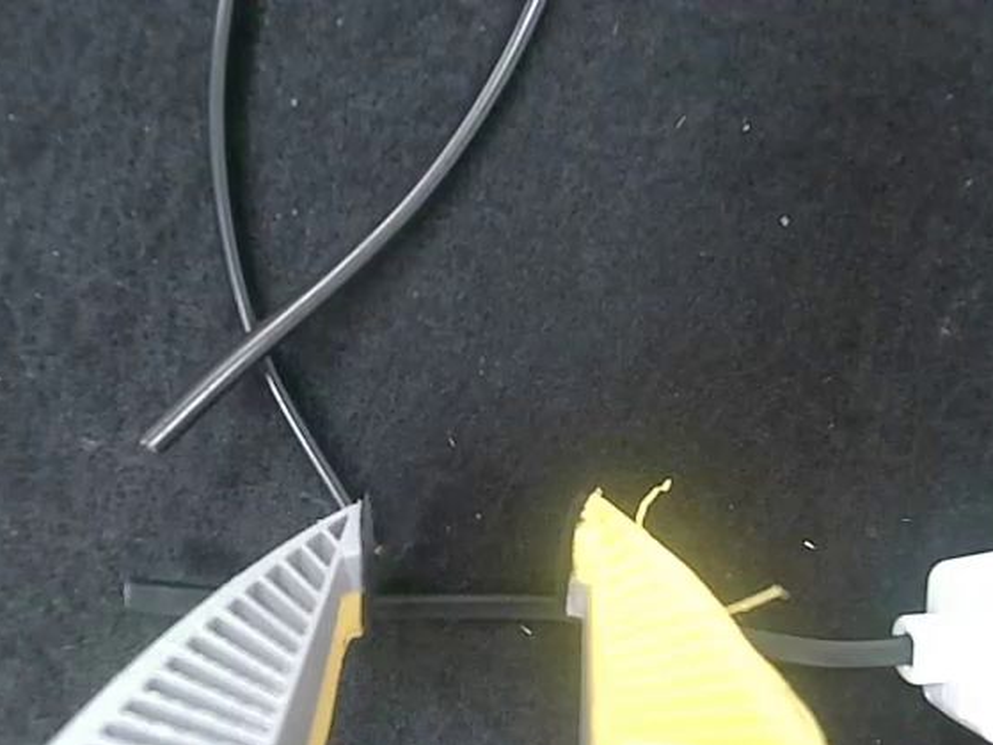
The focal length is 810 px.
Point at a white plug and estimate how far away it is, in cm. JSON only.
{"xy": [976, 639], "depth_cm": 13.8}
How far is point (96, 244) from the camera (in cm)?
13.7
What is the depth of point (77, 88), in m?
0.135
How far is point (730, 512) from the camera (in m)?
0.146
